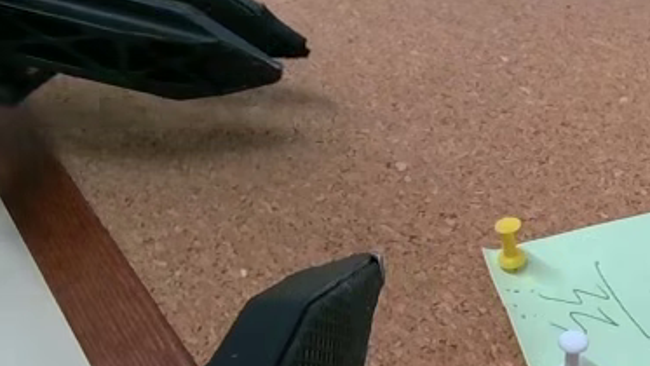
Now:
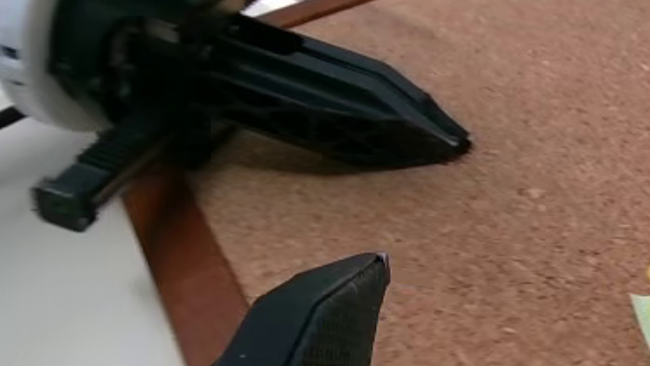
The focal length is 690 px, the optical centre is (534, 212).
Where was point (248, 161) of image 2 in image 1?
[122, 139]
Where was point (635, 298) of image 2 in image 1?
[485, 251]
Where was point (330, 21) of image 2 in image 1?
hidden
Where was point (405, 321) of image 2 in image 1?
[282, 276]
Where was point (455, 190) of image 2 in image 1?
[328, 165]
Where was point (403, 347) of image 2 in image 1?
hidden
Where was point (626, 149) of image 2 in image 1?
[484, 128]
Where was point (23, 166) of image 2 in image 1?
out of view
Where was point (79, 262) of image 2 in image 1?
out of view
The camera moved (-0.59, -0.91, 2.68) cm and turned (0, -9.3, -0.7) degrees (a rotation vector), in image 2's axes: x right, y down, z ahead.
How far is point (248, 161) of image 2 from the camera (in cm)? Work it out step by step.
Match in image 1: (122, 139)
Lens distortion: small
Corrected for the turn = (122, 139) rotated by (0, 9.3, 0.7) degrees = (262, 141)
Disparity in y = 141 - 161 = -20 px
Pixels from centre = 141 - 212 = -71 px
Depth = (focal length × move down - pixels from centre × move ahead) / disparity = (690 × (-0.91) - (-71) × 2.68) / (-20) = (-627.9 - (-190.28)) / (-20) = -437.62 / (-20) = 21.9 cm
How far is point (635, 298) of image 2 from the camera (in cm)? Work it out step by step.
Match in image 1: (485, 251)
Lens distortion: small
Corrected for the turn = (485, 251) rotated by (0, 9.3, 0.7) degrees = (597, 251)
Disparity in y = 251 - 298 = -47 px
Pixels from centre = 251 - 212 = 39 px
Depth = (focal length × move down - pixels from centre × move ahead) / disparity = (690 × (-0.91) - 39 × 2.68) / (-47) = (-627.9 - 104.52) / (-47) = -732.42 / (-47) = 15.6 cm
